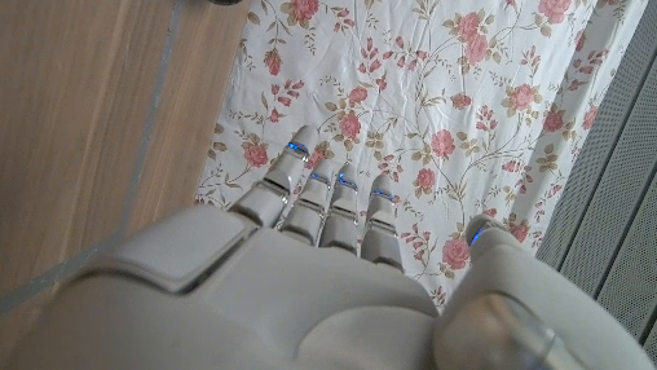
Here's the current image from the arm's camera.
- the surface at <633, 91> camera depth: 1.25 meters.
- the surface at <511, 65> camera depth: 0.64 meters.
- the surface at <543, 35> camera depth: 0.63 meters.
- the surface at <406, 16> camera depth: 0.61 meters.
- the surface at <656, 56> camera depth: 1.19 meters.
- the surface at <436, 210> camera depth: 0.71 meters.
